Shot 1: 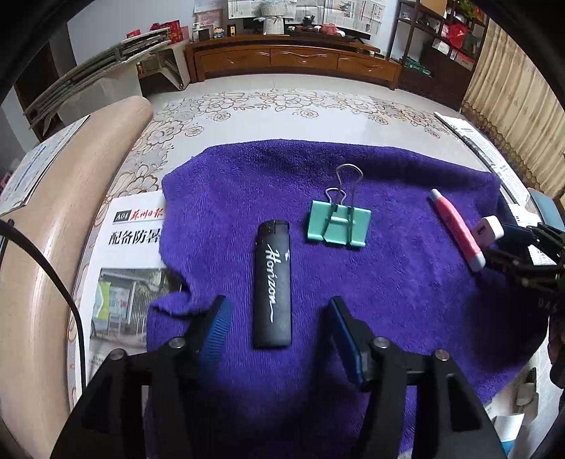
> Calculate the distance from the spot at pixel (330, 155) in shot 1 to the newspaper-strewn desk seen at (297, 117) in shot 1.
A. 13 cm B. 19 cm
A
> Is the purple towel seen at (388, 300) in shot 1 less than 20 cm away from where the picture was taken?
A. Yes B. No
A
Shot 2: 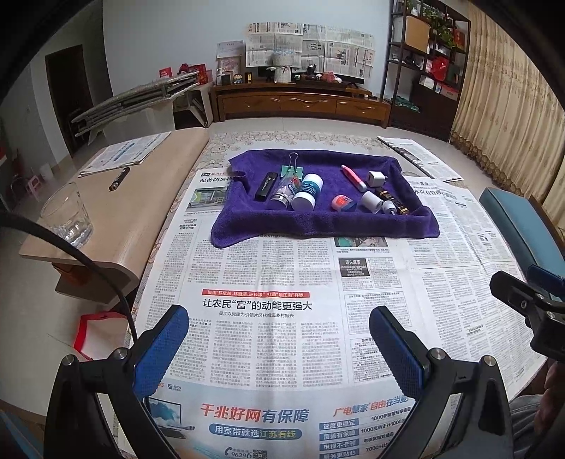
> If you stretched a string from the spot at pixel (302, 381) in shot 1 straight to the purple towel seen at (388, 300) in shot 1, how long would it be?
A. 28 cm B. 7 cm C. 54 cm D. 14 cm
B
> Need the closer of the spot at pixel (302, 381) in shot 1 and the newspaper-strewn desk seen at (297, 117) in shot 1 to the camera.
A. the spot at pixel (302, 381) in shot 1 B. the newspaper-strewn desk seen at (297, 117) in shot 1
A
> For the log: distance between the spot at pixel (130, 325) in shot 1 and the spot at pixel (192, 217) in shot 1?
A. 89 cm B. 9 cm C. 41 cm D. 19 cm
B
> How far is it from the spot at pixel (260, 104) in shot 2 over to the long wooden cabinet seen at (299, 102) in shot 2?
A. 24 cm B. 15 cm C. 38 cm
C
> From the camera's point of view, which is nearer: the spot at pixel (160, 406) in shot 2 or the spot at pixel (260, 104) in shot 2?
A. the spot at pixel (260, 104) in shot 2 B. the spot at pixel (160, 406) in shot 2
B
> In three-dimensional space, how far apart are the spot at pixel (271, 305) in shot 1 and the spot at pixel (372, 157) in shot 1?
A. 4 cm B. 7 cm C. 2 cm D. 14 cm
D
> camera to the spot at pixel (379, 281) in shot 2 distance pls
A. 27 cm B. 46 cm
A
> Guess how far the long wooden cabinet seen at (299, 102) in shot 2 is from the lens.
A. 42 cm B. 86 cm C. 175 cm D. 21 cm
C
